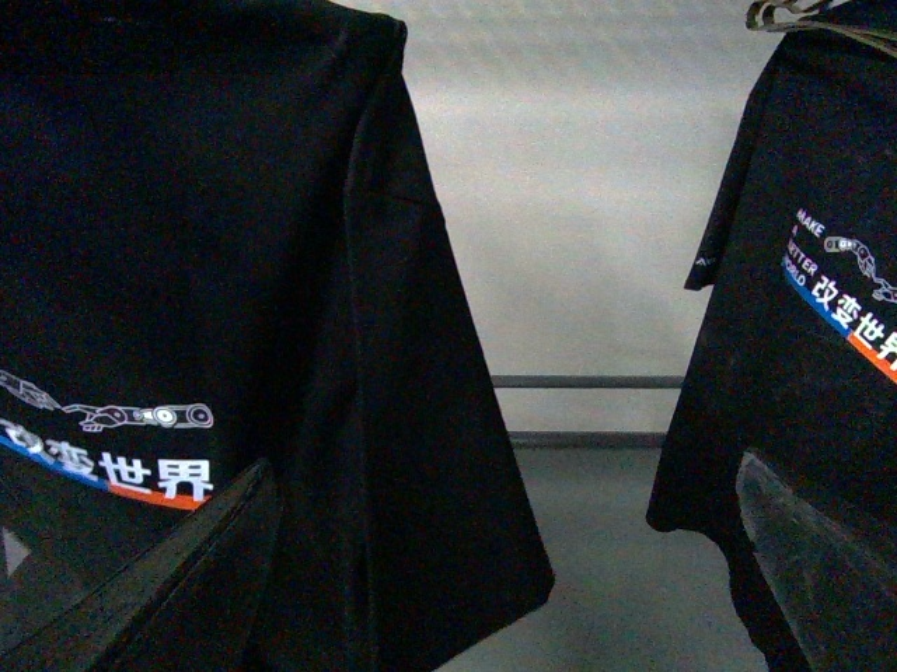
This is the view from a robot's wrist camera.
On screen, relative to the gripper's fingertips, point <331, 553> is lower.
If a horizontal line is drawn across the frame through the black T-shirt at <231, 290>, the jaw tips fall below it.
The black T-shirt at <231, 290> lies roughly 0.18 metres from the fingertips.
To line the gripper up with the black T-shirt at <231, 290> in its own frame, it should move 0.10 metres left and 0.03 metres down.
